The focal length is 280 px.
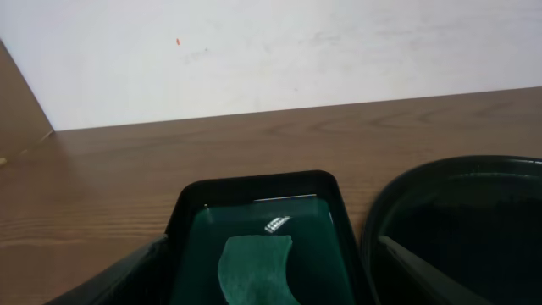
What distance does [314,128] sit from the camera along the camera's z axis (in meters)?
0.523

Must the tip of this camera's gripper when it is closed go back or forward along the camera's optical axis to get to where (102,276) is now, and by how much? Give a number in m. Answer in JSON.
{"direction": "back", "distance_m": 0.031}

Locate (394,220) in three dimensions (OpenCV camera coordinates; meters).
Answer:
(0.136, 0.076, 0.307)

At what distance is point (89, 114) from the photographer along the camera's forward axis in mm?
611

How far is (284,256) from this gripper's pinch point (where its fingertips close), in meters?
0.173

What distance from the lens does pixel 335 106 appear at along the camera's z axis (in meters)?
0.598

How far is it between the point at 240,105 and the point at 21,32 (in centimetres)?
43.5

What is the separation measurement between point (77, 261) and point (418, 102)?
24.86 inches

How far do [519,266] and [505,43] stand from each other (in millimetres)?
485

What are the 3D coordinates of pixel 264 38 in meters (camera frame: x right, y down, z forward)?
(-0.016, -0.219, 0.525)

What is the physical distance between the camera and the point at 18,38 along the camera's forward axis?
527 millimetres

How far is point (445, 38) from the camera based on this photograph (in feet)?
1.730

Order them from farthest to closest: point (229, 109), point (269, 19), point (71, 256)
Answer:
1. point (229, 109)
2. point (269, 19)
3. point (71, 256)

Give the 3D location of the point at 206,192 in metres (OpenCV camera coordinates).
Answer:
(-0.085, 0.051, 0.350)

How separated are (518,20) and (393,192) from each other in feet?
1.562

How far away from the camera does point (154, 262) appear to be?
83mm

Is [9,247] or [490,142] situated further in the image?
[490,142]

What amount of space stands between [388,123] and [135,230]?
1.469 ft

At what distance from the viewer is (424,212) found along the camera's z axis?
1.034 ft

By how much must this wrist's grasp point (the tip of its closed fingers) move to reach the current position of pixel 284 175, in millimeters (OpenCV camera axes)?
(15, -6, 243)

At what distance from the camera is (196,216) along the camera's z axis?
34.9 centimetres

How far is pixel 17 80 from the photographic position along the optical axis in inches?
21.95

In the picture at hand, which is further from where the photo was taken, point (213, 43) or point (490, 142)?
point (213, 43)

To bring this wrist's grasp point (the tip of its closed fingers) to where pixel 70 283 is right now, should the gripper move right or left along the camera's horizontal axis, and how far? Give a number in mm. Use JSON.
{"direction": "left", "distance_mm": 212}

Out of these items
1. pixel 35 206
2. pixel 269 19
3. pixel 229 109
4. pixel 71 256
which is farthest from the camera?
pixel 229 109

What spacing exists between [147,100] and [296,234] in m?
0.460

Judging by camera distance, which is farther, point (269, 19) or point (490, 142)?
point (269, 19)
